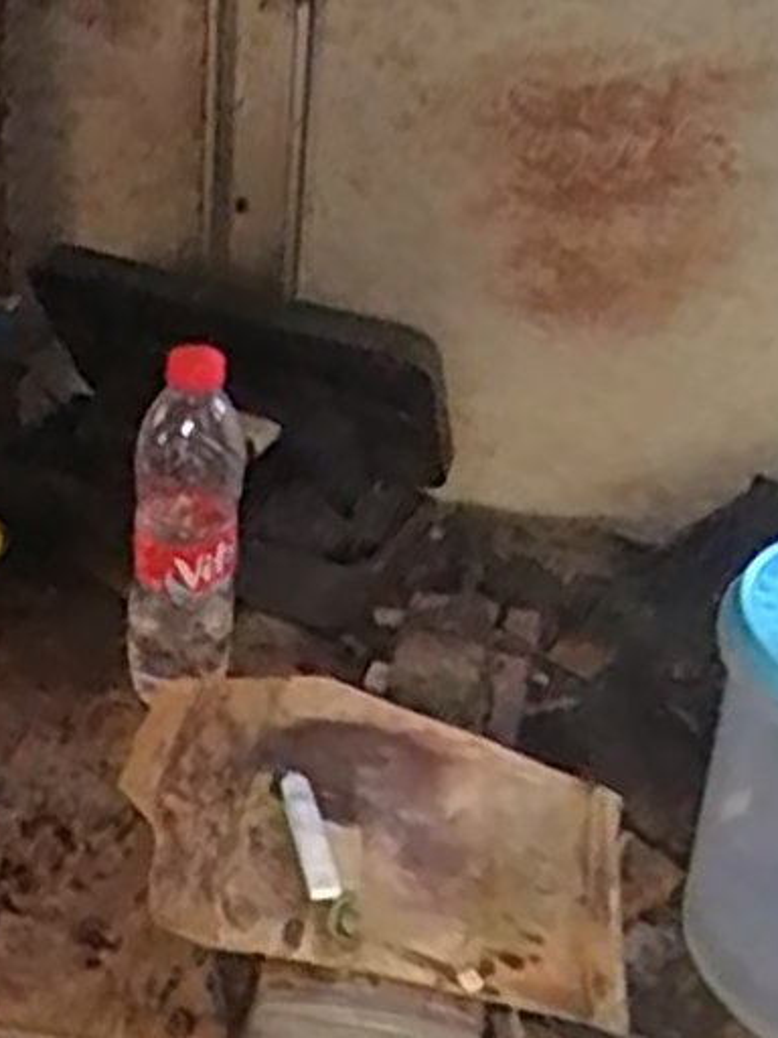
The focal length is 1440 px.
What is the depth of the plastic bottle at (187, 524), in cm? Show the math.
Edges: (194, 343), (180, 678)
Real size: about 18.9 cm
Apparent size = sqrt((194 - 180)^2 + (678 - 343)^2) = 335 px
Depth = focal length * real size / apparent size = 1440 * 18.9 / 335 = 81.2 cm
